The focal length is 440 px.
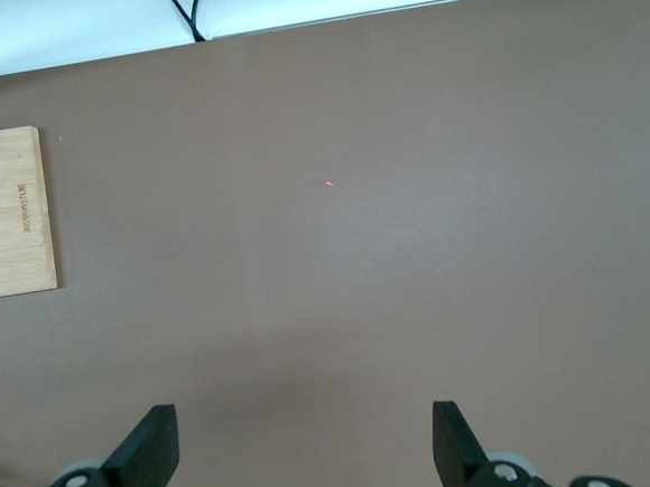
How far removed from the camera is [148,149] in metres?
0.641

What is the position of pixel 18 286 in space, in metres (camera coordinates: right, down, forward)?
(-0.441, 0.061, 0.627)

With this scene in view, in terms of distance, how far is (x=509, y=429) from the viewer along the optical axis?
0.594 meters

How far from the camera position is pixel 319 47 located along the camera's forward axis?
0.637m

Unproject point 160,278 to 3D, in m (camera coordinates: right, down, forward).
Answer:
(-0.237, 0.050, 0.630)

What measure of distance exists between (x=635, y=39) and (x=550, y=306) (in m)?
0.404

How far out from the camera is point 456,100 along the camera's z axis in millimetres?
623

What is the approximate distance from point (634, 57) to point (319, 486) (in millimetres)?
761

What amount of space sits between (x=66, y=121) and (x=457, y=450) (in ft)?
2.361

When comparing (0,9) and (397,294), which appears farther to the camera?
(0,9)

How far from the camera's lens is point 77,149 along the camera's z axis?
0.647m

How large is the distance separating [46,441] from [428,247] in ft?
2.029

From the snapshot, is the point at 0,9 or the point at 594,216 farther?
the point at 0,9

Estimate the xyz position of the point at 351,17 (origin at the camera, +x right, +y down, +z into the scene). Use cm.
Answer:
(3.9, -33.2, 63.7)

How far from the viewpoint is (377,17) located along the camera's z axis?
0.635 m

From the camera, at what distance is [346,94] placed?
2.071 ft

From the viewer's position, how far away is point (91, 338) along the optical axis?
630 millimetres

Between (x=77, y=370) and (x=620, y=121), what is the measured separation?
86.0 cm

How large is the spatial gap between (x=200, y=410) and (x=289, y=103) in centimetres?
46.1

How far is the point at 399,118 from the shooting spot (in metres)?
0.626
